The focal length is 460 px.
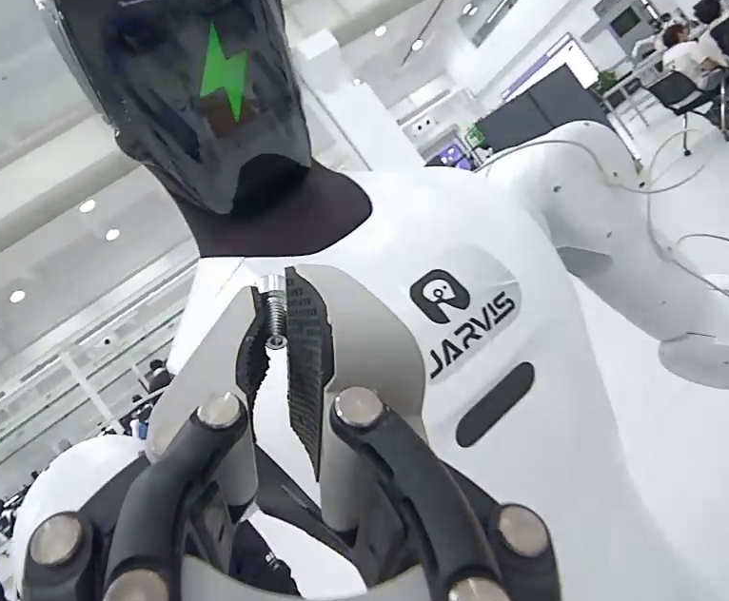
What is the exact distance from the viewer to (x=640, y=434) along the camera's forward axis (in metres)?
1.931

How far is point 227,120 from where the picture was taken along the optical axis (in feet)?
1.040

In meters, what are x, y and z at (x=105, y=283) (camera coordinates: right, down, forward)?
(-3.558, -0.211, 5.795)

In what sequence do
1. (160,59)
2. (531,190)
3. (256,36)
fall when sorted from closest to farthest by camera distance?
(160,59) → (256,36) → (531,190)

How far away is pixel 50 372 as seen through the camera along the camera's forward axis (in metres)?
5.563

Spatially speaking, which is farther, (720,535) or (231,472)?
(720,535)

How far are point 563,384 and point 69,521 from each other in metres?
0.304

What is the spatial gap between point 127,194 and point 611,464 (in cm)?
600.2

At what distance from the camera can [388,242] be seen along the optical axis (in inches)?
11.95

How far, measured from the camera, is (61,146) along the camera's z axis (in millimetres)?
4057

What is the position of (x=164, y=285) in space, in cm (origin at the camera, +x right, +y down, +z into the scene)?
(-289.2, -19.2, 615.5)

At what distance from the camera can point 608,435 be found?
1.156 feet

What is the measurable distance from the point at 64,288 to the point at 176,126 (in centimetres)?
656.3

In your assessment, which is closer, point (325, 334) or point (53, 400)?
point (325, 334)

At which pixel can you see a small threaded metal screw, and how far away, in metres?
(273, 300), 0.123 metres

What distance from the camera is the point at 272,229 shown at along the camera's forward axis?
1.134 feet

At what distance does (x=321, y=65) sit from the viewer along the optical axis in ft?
14.922

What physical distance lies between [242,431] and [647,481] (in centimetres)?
199.3
